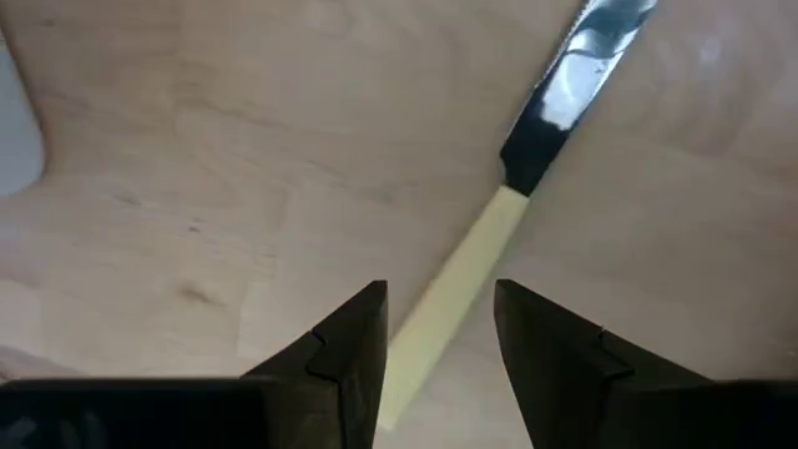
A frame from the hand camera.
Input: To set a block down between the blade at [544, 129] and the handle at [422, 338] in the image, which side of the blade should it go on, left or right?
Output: left
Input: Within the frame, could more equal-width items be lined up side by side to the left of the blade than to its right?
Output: yes
